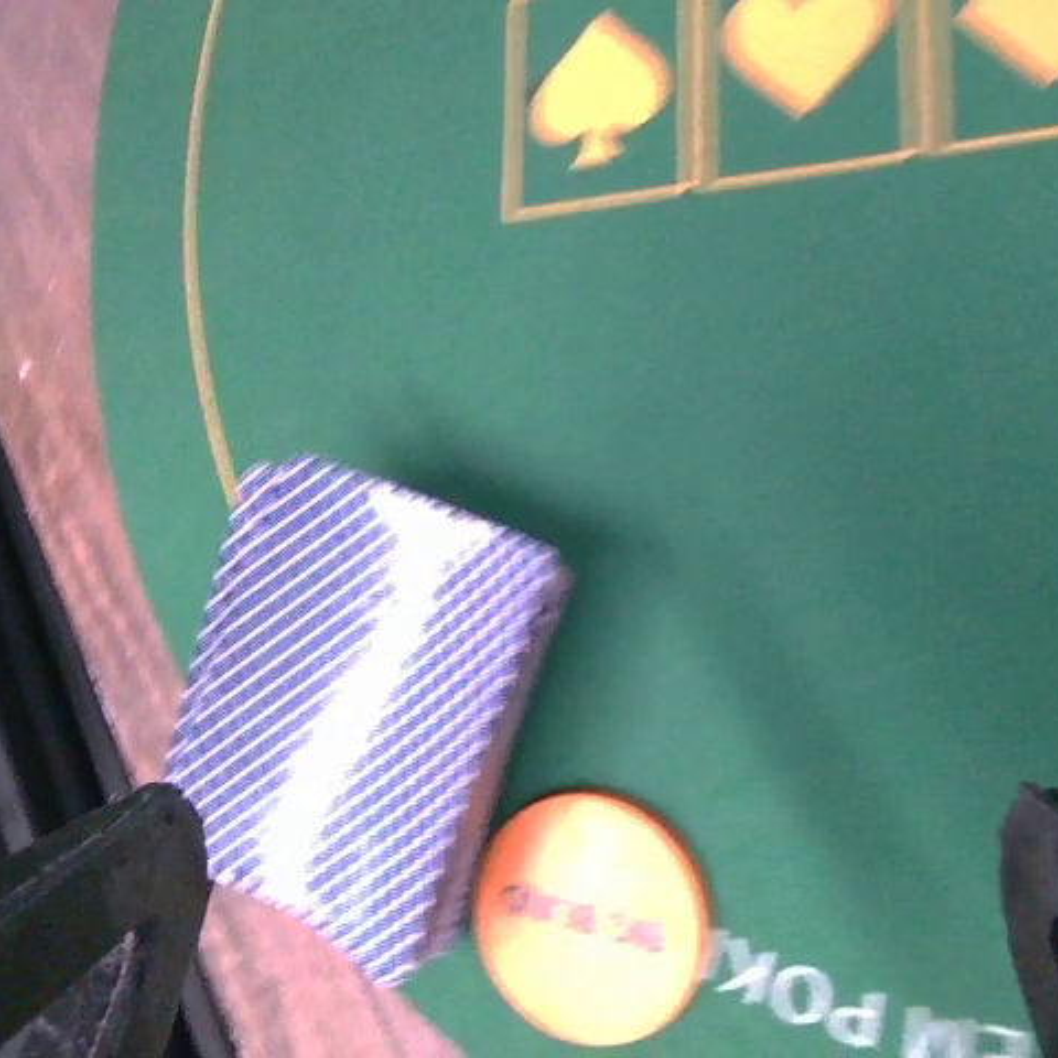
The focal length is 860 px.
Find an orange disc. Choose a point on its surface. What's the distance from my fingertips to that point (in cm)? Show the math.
Where the fingertips would meet: pixel (605, 839), depth ≈ 9.5 cm
Orange disc: pixel (591, 920), depth ≈ 17.1 cm
Ahead = object depth - fingertip depth = 17.1 - 9.5 = 7.6 cm
Right of the fingertips ≈ -0.1 cm
Down from the fingertips ≈ 4.4 cm
Distance = √(ahead² + right² + down²) = √(7.6² + (-0.1)² + 4.4²) = 8.8 cm
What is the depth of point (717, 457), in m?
0.17
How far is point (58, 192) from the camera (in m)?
0.25
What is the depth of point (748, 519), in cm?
17.1
